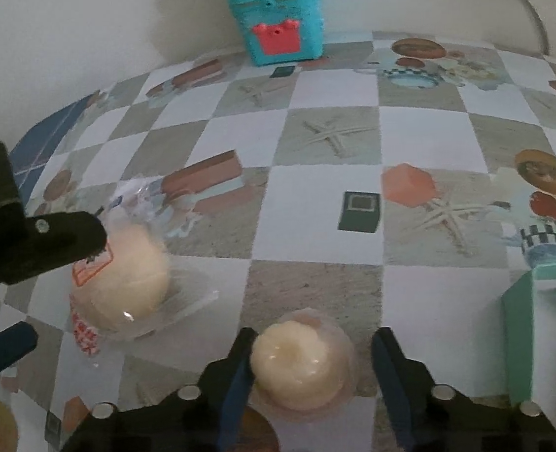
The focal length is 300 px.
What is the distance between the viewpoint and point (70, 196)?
0.24m

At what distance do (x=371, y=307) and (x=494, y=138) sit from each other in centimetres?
14.5

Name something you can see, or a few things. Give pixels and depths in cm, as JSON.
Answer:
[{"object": "pale round pastry", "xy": [300, 359], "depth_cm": 9.1}, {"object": "checkered tablecloth", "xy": [323, 214], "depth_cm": 15.9}, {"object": "mint box", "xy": [520, 327], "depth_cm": 8.6}]

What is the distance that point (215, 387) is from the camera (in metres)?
0.08

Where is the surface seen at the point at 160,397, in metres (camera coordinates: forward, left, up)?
(0.127, 0.062, -0.083)

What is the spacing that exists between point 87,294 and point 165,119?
7.53 inches

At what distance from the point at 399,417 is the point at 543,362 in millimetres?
84

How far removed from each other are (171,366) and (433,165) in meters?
0.18

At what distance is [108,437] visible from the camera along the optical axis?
5.4cm

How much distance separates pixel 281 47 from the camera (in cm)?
24.7

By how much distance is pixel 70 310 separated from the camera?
0.559 ft

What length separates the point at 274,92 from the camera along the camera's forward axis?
0.24 m

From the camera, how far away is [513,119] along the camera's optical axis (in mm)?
166

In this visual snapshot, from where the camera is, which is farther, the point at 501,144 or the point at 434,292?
the point at 501,144

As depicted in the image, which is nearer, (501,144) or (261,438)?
(261,438)

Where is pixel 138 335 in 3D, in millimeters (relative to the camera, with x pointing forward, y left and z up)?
(145, 78, -57)

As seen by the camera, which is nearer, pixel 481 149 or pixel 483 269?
pixel 483 269

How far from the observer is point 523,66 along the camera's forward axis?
0.651 ft
